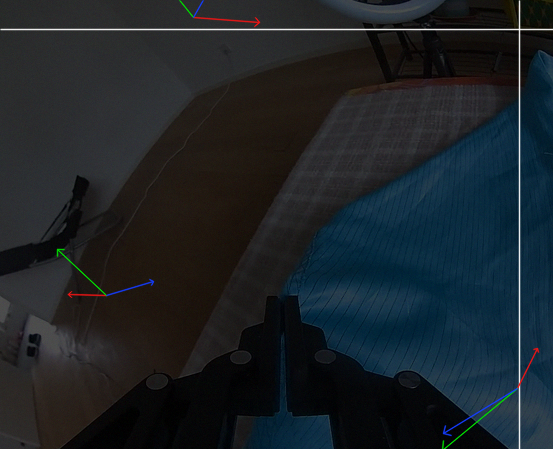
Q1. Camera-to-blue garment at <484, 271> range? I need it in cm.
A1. 16.1 cm

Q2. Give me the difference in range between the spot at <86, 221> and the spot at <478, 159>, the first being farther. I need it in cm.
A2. 153.5 cm

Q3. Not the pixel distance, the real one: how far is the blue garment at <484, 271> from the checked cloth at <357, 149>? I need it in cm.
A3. 22.9 cm

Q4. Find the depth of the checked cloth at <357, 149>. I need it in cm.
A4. 33.8 cm

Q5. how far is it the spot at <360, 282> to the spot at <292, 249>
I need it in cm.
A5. 12.5 cm

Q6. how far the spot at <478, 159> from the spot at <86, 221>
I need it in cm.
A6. 230.1 cm

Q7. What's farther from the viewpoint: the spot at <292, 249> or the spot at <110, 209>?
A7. The spot at <110, 209>

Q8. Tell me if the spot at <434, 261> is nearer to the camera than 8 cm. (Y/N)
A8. N

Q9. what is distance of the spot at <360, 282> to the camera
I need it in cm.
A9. 19.1 cm

